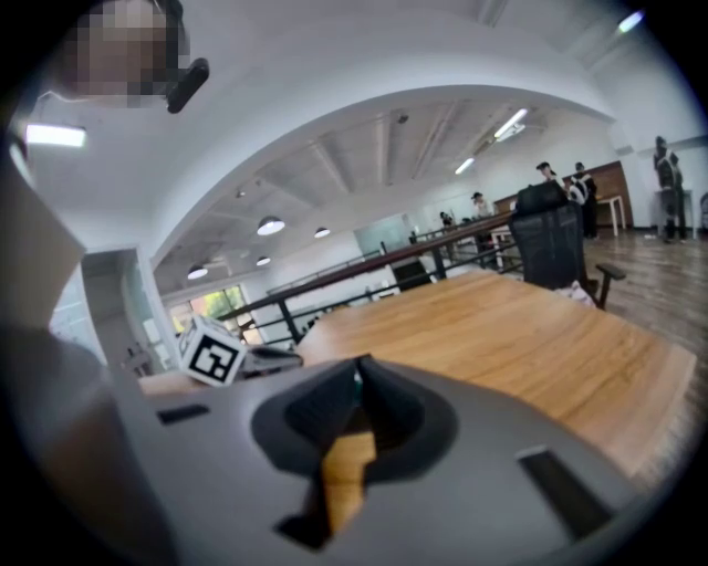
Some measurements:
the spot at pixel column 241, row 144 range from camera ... 104.7 cm
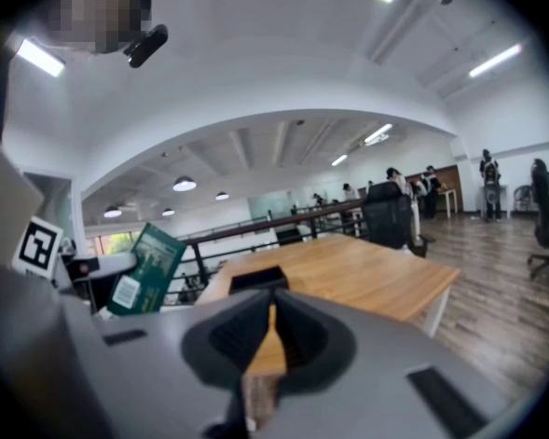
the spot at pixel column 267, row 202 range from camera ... 654.1 cm
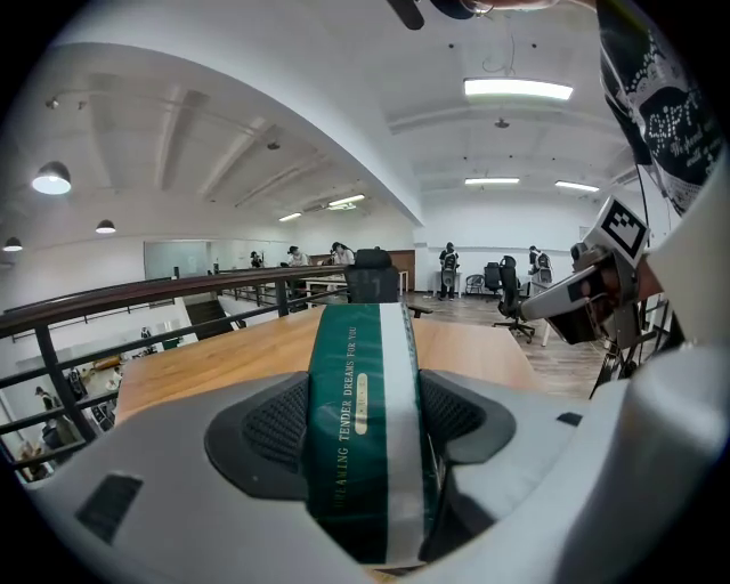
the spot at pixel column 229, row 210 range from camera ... 458.7 cm
